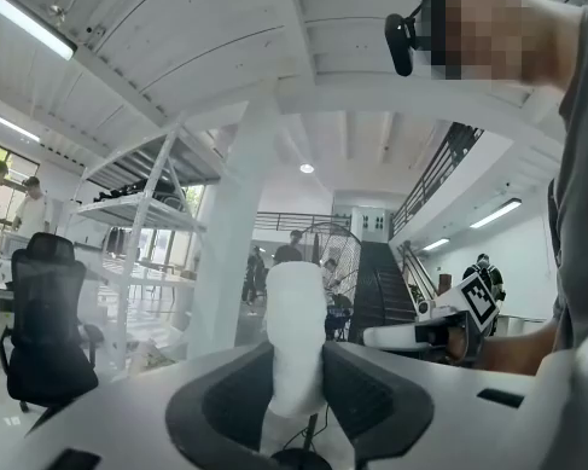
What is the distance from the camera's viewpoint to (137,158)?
3.889ft

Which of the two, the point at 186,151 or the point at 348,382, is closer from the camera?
the point at 348,382

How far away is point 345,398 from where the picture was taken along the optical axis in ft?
0.234

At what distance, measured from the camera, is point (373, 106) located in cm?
129.6

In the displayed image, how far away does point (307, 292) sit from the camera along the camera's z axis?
104mm

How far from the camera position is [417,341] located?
0.496 feet

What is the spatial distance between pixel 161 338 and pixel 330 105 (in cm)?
222.2

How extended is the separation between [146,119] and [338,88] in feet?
7.271

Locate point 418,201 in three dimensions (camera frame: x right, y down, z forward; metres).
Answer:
(3.038, -0.874, 3.955)

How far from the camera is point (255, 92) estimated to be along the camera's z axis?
1473 mm

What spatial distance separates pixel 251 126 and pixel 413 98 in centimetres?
129.9

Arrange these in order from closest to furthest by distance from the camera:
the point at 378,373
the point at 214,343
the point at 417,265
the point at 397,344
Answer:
the point at 378,373
the point at 397,344
the point at 214,343
the point at 417,265

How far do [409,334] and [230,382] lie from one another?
0.184m

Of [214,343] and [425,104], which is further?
[425,104]

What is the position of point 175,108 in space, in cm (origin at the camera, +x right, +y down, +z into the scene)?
(-146.1, -160.5, 181.6)

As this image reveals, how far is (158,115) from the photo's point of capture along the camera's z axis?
1817 millimetres

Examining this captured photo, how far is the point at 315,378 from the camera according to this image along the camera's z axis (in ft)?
0.295

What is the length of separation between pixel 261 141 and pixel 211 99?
1.053 meters

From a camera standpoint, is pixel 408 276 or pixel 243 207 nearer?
pixel 243 207

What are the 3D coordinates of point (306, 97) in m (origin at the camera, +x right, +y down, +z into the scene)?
(0.098, -1.165, 1.355)

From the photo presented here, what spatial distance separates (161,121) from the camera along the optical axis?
1872mm

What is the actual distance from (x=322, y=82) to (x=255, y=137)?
0.759m

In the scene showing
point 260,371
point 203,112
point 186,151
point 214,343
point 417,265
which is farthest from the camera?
point 417,265
